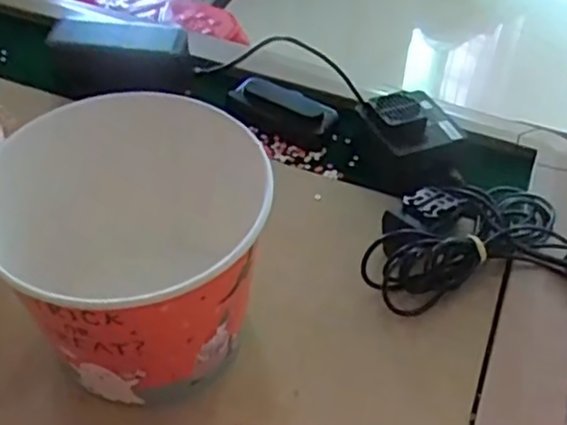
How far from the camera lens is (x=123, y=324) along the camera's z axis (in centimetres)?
34.5

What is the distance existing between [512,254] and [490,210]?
0.140ft

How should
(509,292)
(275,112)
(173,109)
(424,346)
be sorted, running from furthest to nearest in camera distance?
(275,112) > (509,292) > (424,346) > (173,109)

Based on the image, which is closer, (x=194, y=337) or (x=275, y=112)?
(x=194, y=337)

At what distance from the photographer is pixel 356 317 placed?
0.492 m

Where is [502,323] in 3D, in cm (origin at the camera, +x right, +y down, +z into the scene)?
(17.7, 9.0, 54.5)

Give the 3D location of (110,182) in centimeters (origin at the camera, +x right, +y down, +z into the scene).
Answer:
(-11.0, -1.9, 42.9)

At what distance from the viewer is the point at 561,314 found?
54.3 centimetres

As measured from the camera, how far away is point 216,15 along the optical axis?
108.5cm

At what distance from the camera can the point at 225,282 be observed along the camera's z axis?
0.361 metres

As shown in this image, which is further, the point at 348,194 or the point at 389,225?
the point at 348,194

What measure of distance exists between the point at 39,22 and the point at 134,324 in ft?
1.702

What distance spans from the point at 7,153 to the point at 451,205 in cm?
31.6

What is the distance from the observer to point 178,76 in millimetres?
654

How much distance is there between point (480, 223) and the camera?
52.2 cm

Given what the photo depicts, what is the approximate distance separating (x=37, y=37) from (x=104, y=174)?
1.276ft

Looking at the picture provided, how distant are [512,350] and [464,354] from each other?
0.338 ft

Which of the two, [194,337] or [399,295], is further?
[399,295]

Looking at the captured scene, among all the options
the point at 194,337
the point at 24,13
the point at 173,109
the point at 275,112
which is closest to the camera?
the point at 194,337

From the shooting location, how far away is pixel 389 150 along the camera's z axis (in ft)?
1.804

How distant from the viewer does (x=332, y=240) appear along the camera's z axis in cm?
53.9

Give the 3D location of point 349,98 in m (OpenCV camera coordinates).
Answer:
(0.063, -0.109, 0.641)

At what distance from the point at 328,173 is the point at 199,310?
0.259 m
